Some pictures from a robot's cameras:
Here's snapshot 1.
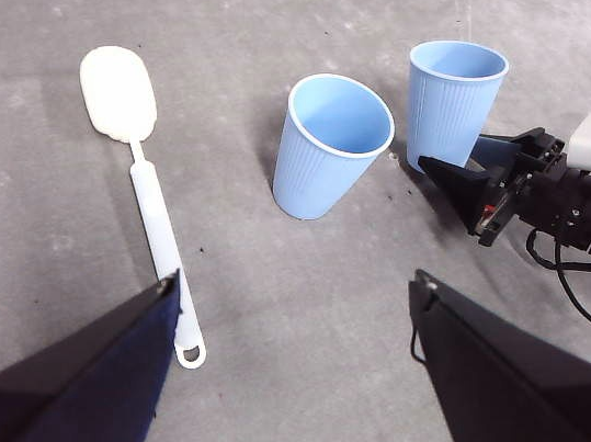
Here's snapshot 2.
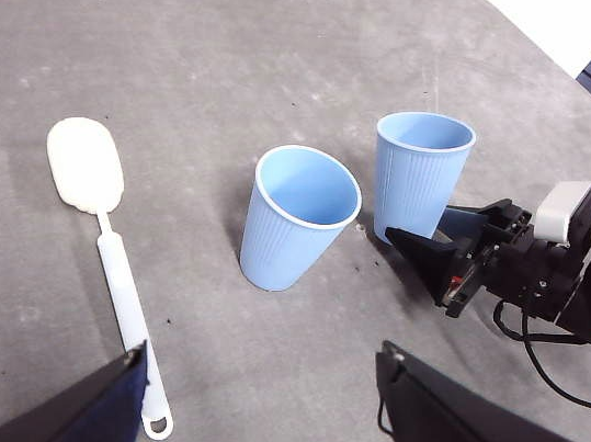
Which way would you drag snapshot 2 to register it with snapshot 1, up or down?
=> up
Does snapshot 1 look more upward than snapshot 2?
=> no
